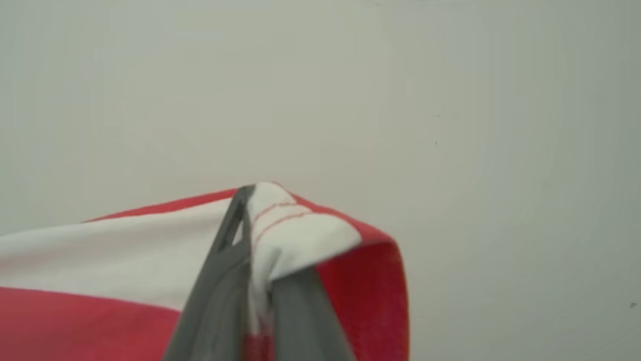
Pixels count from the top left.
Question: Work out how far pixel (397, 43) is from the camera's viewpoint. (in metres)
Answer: Around 0.368 m.

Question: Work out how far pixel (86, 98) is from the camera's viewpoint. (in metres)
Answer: Around 0.386 m.

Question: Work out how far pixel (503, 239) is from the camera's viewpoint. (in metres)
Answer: Around 0.384 m.

